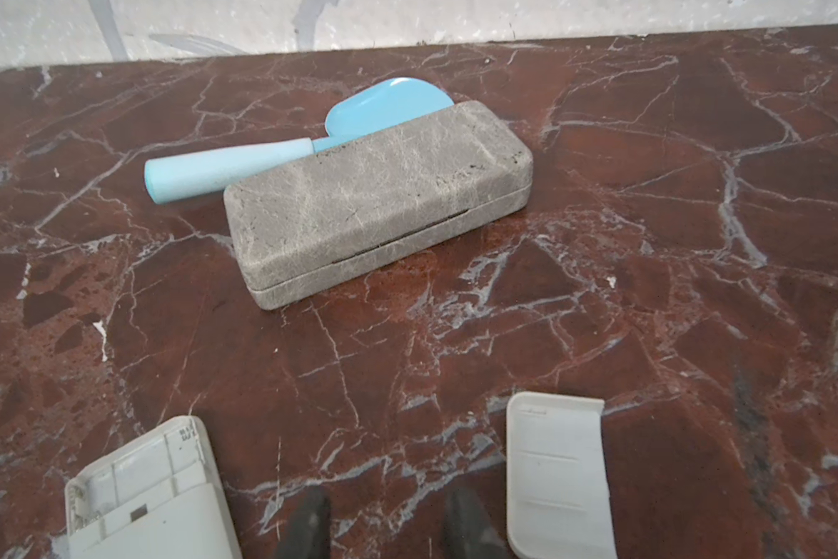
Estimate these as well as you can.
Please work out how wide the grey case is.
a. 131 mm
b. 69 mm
b.
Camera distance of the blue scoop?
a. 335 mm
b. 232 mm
a.
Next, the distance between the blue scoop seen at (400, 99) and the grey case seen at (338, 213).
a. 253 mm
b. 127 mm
b.
